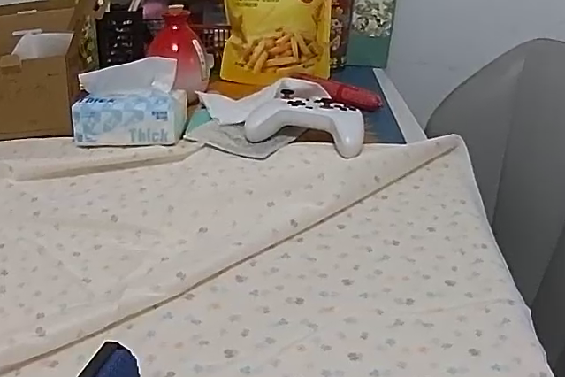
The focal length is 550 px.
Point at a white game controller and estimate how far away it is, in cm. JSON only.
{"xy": [304, 114], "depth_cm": 68.3}
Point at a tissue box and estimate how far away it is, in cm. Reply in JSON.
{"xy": [130, 119], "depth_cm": 62.4}
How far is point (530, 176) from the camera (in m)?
0.753
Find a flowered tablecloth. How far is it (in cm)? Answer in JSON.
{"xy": [211, 334], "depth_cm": 38.4}
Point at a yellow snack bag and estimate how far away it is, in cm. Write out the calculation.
Position in the image: (278, 3)
Endpoints: (225, 5), (331, 9)
Span in the image = √((331 - 225)² + (9 - 5)²) = 106 px
True span ≈ 17.9 cm
Distance from the camera = focal length × true span / span in the image = 550 × 17.9 / 106 = 92.9 cm
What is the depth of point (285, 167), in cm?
63.1
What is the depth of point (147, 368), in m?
0.345
